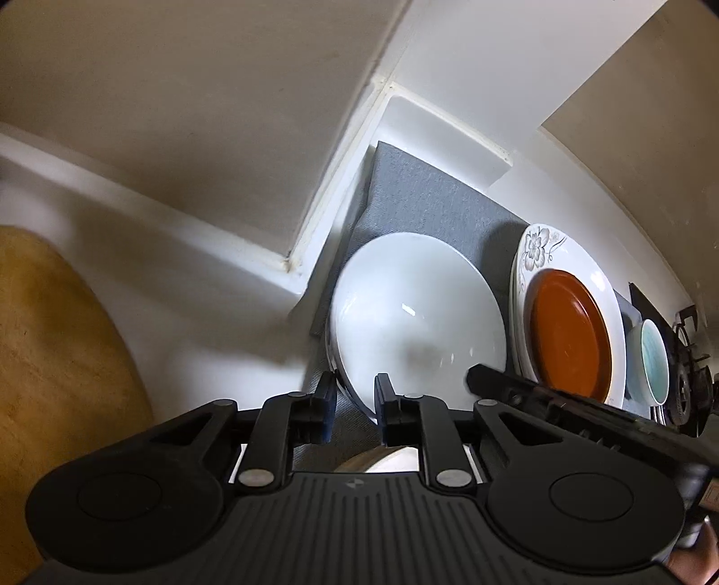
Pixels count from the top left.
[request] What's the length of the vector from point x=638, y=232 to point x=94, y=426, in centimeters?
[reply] around 72.5 cm
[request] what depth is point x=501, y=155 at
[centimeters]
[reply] around 29.0 cm
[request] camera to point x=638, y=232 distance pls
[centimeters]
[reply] around 42.3 cm
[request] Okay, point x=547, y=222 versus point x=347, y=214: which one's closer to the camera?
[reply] point x=347, y=214
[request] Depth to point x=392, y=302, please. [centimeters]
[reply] around 18.1 cm
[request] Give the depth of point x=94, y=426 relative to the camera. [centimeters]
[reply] around 12.6 cm
